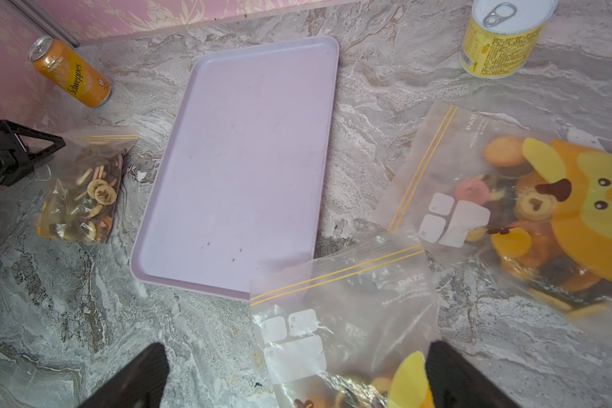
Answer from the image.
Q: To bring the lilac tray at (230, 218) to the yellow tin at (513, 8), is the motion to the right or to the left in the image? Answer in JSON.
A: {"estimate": "right"}
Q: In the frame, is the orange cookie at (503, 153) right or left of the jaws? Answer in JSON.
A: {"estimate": "right"}
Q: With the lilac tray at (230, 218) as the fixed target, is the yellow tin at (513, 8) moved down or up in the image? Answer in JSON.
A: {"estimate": "down"}
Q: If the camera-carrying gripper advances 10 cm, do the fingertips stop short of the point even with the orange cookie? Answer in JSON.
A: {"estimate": true}
